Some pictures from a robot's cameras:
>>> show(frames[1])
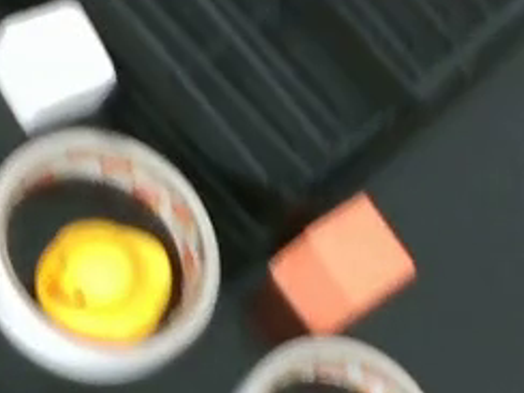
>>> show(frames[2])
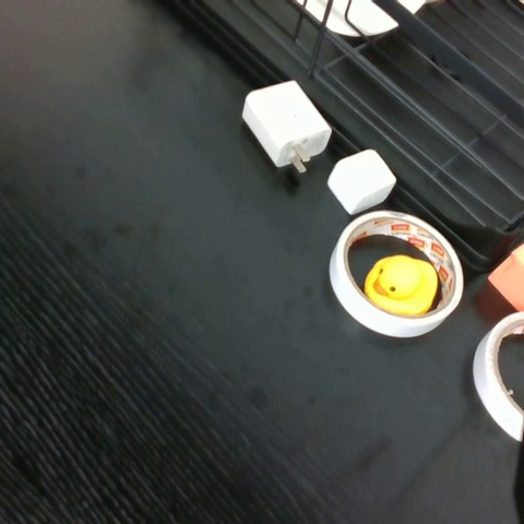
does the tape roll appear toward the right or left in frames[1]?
Left
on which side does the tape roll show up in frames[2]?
Right
